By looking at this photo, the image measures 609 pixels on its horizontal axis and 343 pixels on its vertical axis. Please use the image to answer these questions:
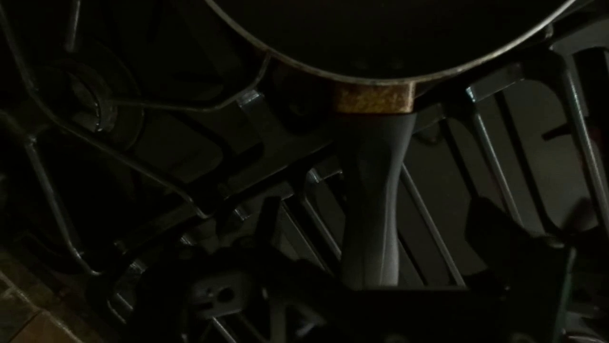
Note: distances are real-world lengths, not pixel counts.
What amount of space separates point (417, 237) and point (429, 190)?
0.046 meters

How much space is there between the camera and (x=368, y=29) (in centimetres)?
17.6

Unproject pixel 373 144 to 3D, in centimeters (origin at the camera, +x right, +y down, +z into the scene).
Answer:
(3.1, -1.3, 16.5)

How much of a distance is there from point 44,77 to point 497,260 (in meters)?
0.268

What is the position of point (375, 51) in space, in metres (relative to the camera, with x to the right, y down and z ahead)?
(0.033, -0.058, 0.167)

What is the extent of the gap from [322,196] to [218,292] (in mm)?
150

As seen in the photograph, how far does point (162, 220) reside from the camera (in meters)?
0.268

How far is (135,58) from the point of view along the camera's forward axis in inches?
11.04

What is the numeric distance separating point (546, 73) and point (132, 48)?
28.9 cm

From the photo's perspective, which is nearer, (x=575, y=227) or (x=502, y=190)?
(x=502, y=190)

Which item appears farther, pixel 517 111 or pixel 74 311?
pixel 74 311

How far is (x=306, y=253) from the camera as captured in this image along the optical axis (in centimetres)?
27.8

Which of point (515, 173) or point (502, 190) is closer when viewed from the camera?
point (502, 190)

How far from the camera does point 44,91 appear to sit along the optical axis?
0.689 ft

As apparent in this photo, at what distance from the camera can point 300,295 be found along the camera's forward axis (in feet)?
0.279

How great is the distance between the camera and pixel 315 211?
23.0 centimetres

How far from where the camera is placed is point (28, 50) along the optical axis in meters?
0.198

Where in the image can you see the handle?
(371, 190)
